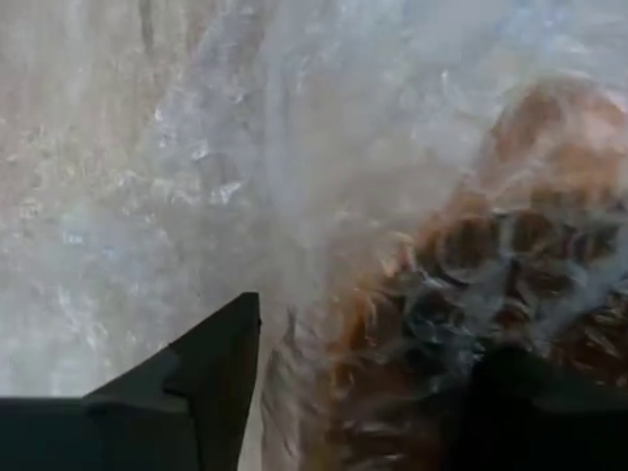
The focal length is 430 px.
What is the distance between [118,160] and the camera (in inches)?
6.44

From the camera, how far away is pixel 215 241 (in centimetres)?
16.6

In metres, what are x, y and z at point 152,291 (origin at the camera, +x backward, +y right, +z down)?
(-0.162, -0.063, 0.022)

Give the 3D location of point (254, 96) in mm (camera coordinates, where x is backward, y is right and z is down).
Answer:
(-172, -24, -57)

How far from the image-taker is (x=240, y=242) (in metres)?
0.168

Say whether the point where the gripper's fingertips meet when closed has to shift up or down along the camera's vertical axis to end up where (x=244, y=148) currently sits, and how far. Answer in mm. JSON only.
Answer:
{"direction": "up", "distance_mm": 55}

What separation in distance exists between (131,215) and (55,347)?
57mm

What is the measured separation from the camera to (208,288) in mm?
165

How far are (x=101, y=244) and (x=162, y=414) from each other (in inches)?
5.18

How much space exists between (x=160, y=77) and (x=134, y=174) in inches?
1.61

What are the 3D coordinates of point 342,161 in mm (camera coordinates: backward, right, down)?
(-170, 11, -29)

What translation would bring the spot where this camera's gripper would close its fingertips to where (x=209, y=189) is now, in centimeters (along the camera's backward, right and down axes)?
(-5.8, -4.7, -3.9)

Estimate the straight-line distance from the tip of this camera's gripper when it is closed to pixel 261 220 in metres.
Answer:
0.069

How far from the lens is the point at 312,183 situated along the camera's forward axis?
16.9cm

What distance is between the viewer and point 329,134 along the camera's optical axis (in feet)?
0.561

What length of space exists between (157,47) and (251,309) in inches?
5.08

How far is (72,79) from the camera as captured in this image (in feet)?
0.536

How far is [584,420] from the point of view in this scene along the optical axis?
5.0 centimetres

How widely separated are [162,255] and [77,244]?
1.29 inches

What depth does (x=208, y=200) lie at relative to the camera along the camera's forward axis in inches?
6.59

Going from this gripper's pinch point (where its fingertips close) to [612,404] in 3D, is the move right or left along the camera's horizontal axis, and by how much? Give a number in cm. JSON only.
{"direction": "right", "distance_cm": 3.4}

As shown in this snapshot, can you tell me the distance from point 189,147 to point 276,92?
0.042 metres
